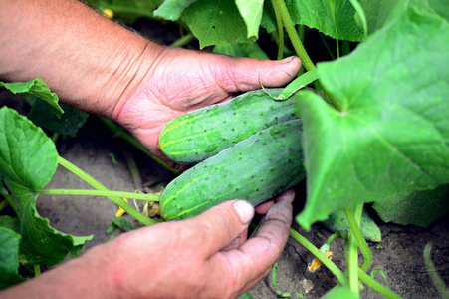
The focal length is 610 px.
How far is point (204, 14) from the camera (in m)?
0.450
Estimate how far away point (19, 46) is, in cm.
44.3
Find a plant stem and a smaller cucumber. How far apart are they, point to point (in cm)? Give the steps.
Plant stem: at (100, 193), depth ~ 41.1 cm
Smaller cucumber: at (239, 172), depth ~ 41.4 cm
Offset in the image plane ~ 9.6 cm
Depth offset = 41.4 - 41.1 = 0.3 cm
Distance = sqrt(offset in the image plane**2 + depth offset**2) = sqrt(9.6**2 + 0.3**2) = 9.6 cm
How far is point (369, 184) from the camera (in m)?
0.336
